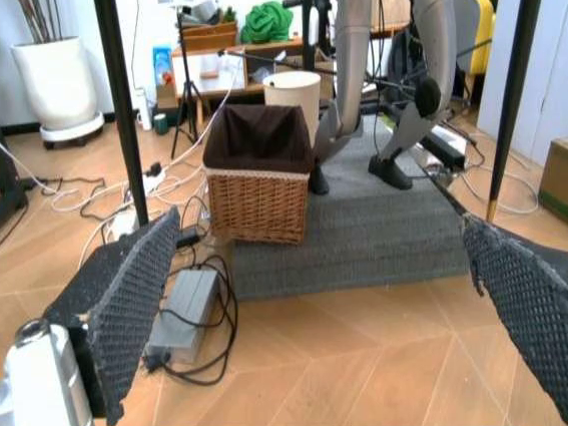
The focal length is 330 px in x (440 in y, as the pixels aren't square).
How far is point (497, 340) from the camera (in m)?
0.855
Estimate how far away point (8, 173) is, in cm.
149.4
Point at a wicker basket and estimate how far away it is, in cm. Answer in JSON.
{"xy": [257, 204], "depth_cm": 96.9}
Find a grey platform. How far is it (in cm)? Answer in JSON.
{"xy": [373, 235], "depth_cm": 103.3}
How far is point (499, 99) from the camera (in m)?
1.773
